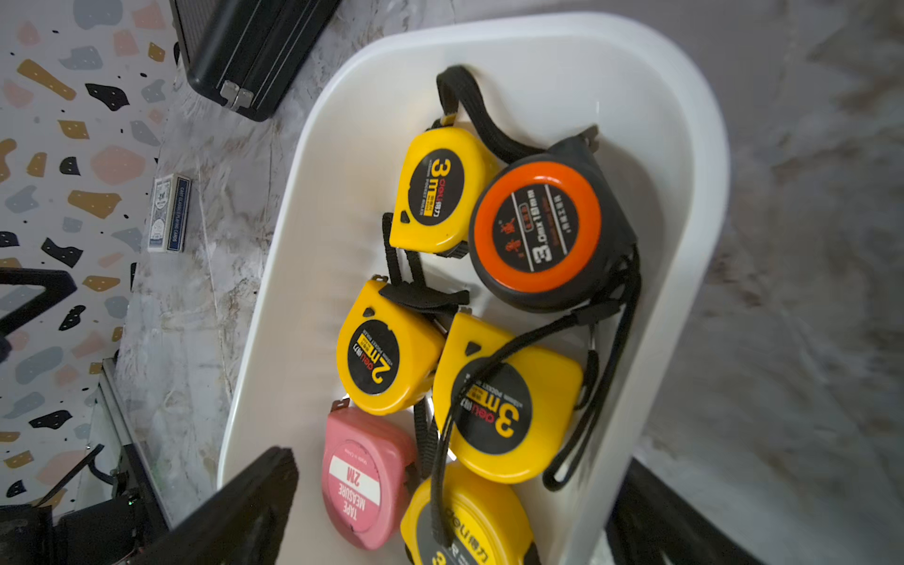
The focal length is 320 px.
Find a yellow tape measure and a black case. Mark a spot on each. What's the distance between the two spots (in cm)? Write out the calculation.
Yellow tape measure: pixel (391, 344), depth ≈ 15.1 cm
Black case: pixel (246, 42), depth ≈ 23.8 cm
Offset across the image ≈ 23.1 cm
Depth offset = 23.8 − 15.1 = 8.7 cm
Total distance = √(offset across the image² + depth offset²) = √(23.1² + 8.7²) = 24.7 cm
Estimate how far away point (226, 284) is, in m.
0.322
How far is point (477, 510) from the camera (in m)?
0.122
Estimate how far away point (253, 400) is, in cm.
16.9
